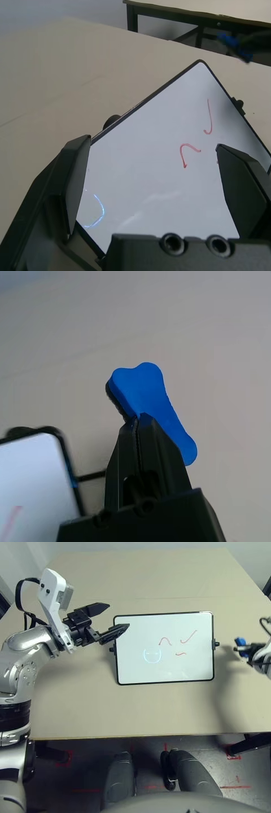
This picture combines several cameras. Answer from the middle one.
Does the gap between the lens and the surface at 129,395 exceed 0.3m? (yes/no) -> No
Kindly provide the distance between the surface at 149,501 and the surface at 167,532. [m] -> Approximately 0.010m
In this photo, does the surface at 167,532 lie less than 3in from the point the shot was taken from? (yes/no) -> Yes
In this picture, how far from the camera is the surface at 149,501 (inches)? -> Approximately 2.6in
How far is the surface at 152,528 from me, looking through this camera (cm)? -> Approximately 6.0cm
